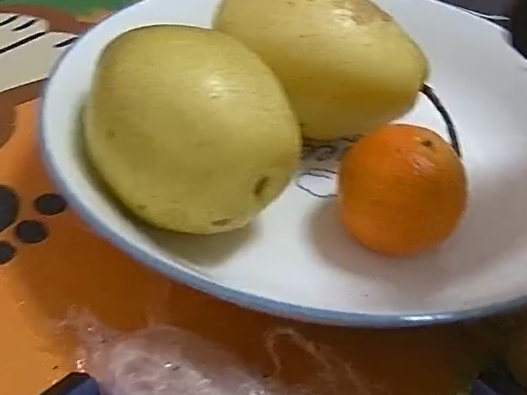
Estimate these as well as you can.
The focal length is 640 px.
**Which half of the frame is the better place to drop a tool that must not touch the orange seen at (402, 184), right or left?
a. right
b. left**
b

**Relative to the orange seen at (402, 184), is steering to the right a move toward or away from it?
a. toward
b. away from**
a

